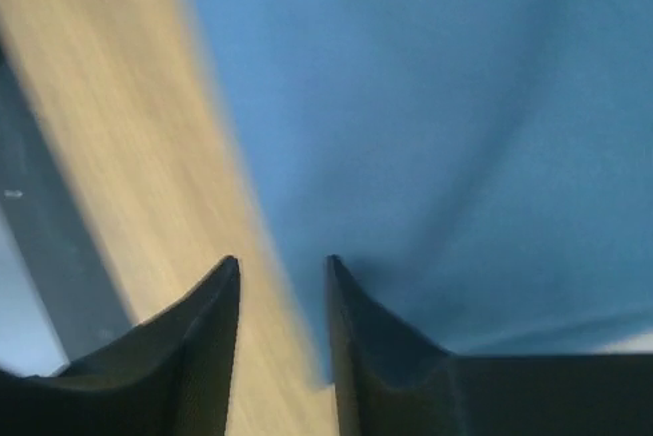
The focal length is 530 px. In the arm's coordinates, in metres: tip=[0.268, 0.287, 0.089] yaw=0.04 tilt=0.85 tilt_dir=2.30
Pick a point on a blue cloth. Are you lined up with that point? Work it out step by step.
Blue cloth: pixel (468, 67)
Spot straight below the gripper: (388, 213)
Gap right in the picture ≈ 0.027 m
Gap up in the picture ≈ 0.053 m
Picture right, in the arm's axes = (cos(yaw), sin(yaw)) = (cos(0.04), sin(0.04)) = (0.999, 0.040)
Picture up, in the arm's axes = (-sin(yaw), cos(yaw)) = (-0.040, 0.999)
Move = gap right · picture right + gap up · picture up = 0.027 · (0.999, 0.040) + 0.053 · (-0.040, 0.999) = (0.025, 0.054) m
Goal = tip + move = (0.268, 0.287) + (0.025, 0.054) = (0.293, 0.341) m
Distance to move = √(0.025² + 0.054²) = 0.060 m
Lined up (within 0.02 m)? 0.060 ≥ 0.02, so no
